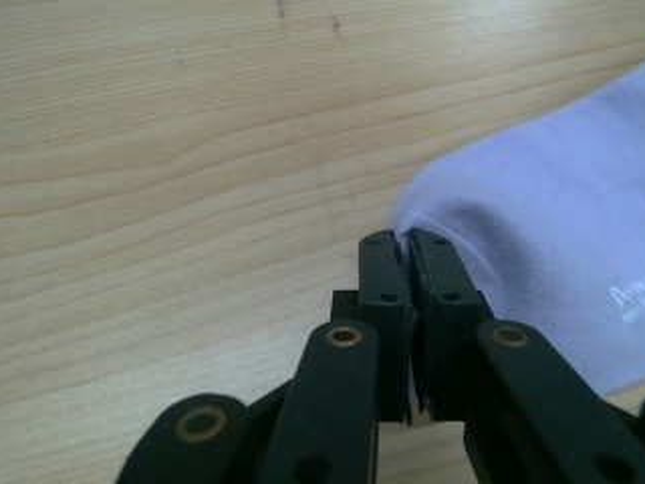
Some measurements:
From the lens, the surface at <337, 79> is about 0.17 m away.
Given the lavender sock near <615, 232> and the surface at <214, 190>, the farther one from the lens is the surface at <214, 190>.
Depth-wise, the surface at <109, 59> exceeds the surface at <390, 160> by 0.03 m.
Judging by eye, the surface at <543, 194> is 0.13 m from the camera.
Seen from the camera, the surface at <470, 440> lies at a depth of 0.07 m.
